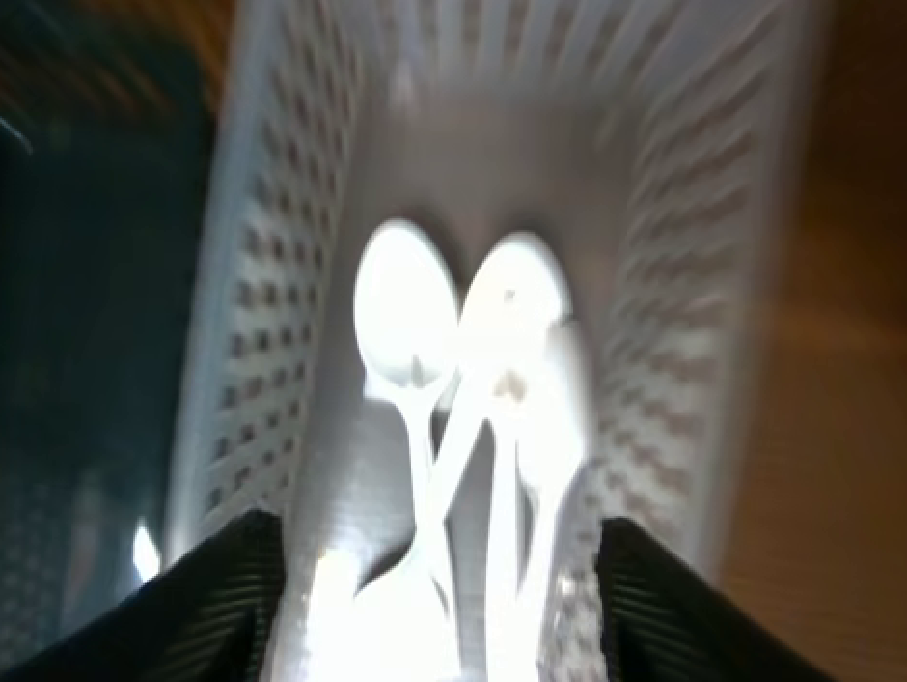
tcp to the spoon at (x=406, y=304) along the approach axis, how far
Measure in meters. Answer in a sentence.
The approach-axis offset between the TCP and the spoon at (x=406, y=304) is 0.13 m.
Is the spoon at (x=406, y=304) within 0.03 m of the gripper's line of approach?
Yes.
